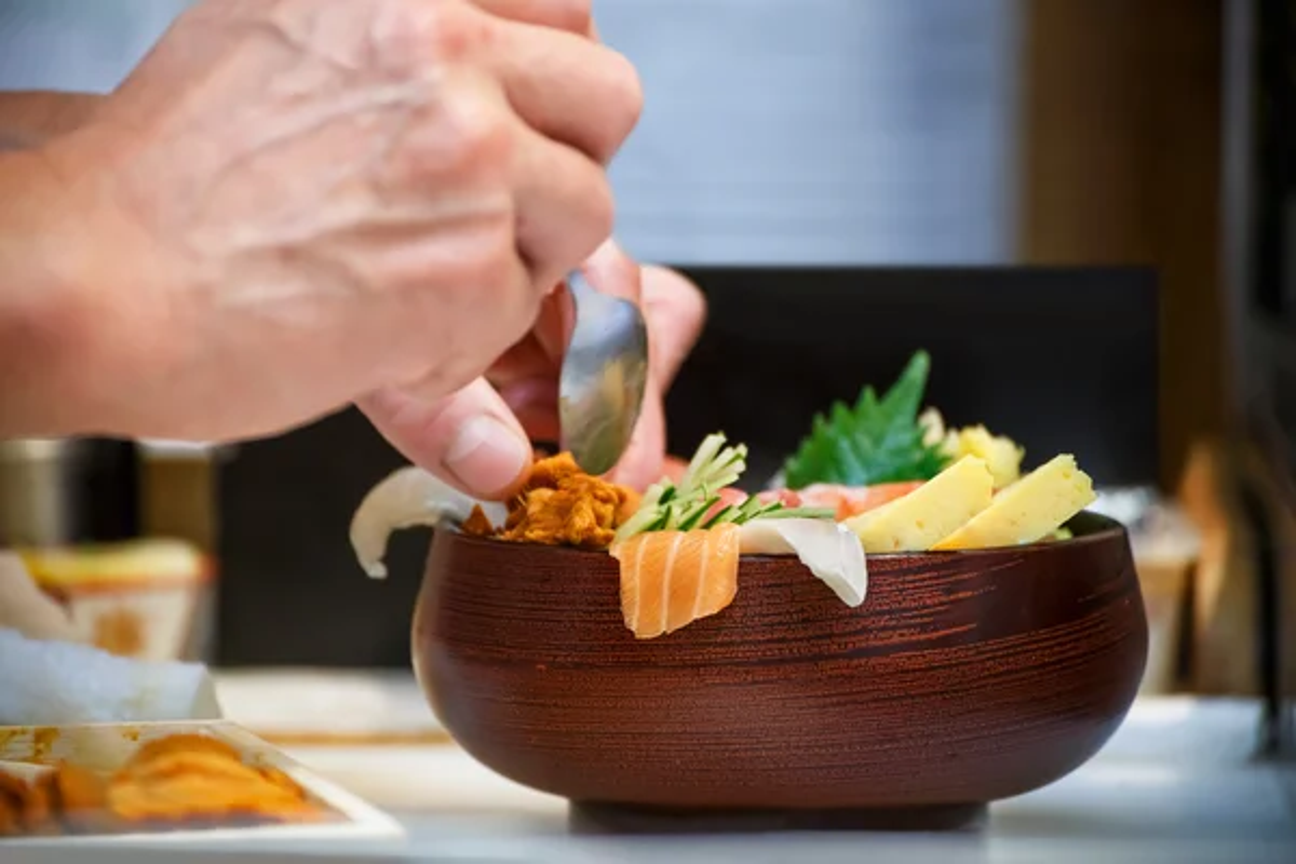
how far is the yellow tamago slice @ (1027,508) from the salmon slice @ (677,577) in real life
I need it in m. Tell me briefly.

Approximately 0.086 meters.

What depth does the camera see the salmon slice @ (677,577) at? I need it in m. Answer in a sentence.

I'd say 0.593 meters.

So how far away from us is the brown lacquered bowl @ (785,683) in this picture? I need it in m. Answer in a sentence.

I'd estimate 0.602 meters.

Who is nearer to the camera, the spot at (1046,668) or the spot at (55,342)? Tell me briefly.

Going with the spot at (55,342).

